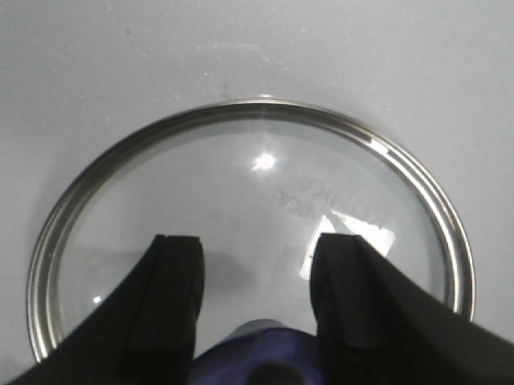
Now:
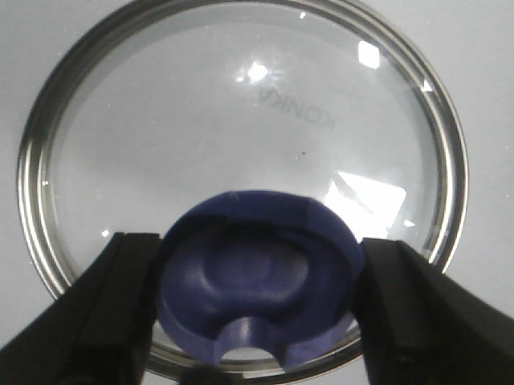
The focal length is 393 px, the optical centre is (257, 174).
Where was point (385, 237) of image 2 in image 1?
hidden
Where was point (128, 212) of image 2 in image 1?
hidden
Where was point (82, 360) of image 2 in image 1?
on the gripper
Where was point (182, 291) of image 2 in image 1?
out of view
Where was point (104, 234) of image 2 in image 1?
hidden
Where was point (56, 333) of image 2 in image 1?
on the gripper
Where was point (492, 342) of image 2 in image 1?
on the gripper
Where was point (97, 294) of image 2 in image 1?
on the gripper
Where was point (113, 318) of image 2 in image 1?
on the gripper
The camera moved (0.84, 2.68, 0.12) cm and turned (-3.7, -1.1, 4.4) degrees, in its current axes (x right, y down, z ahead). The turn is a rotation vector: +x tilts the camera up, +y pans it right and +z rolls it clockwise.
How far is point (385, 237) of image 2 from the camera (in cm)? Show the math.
Match in image 1: hidden, so can't triangulate
Depth: about 17.3 cm
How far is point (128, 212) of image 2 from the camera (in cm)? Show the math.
Match in image 1: hidden, so can't triangulate
Depth: about 16.3 cm
